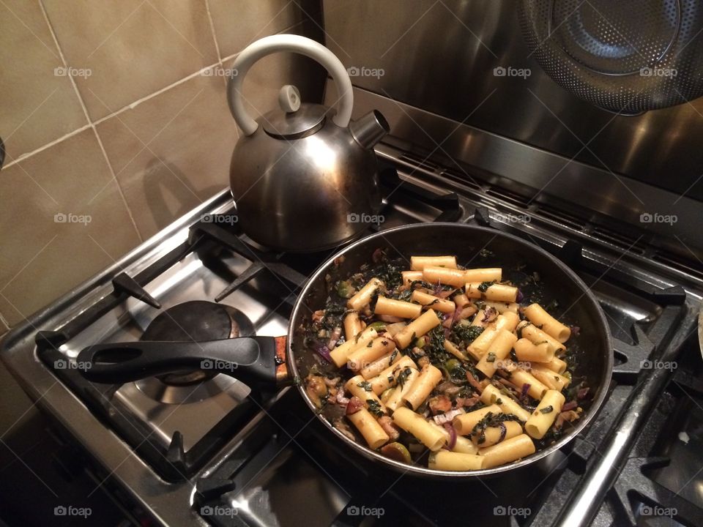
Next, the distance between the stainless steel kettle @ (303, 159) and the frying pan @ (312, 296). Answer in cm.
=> I get 13.6 cm.
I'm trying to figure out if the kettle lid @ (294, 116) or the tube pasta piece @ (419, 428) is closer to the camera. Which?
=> The tube pasta piece, I think.
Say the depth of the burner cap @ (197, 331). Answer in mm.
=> 644 mm from the camera.
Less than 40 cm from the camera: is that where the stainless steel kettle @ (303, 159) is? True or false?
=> false
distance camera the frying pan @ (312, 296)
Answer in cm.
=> 64.8 cm or so.
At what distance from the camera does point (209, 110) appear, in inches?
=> Point (209, 110) sits about 30.8 in away.
